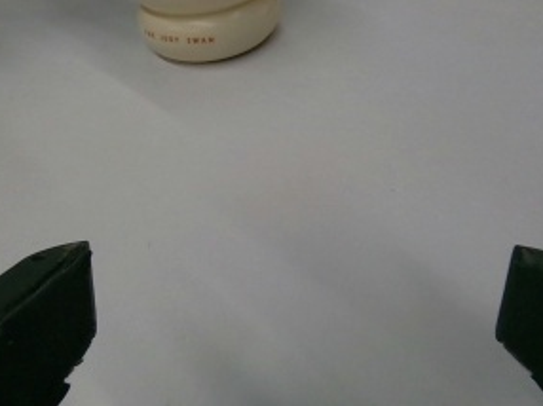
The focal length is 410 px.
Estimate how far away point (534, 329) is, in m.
0.074
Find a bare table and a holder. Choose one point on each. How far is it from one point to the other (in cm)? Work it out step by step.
Bare table: at (280, 232), depth ≈ 18.4 cm
Holder: at (207, 29), depth ≈ 26.2 cm
Offset in the image plane ≈ 13.4 cm
Depth offset = 26.2 - 18.4 = 7.8 cm
Straight-line distance = sqrt(offset in the image plane^2 + depth offset^2) = sqrt(13.4^2 + 7.8^2) = 15.5 cm
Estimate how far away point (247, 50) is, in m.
0.282
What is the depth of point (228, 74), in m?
0.274
